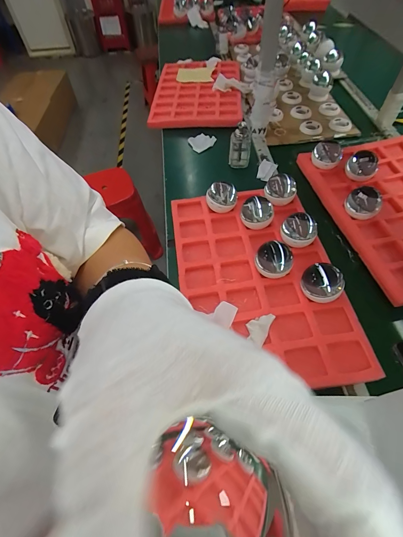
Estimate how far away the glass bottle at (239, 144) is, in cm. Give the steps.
Endpoints: (242, 121), (238, 169)
Actual size: about 14.4 cm
Apparent size = sqrt((242 - 238)^2 + (169 - 121)^2) = 48 px
Focal length: about 270 px
Depth = focal length * actual size / apparent size = 270 * 14.4 / 48 = 81.0 cm
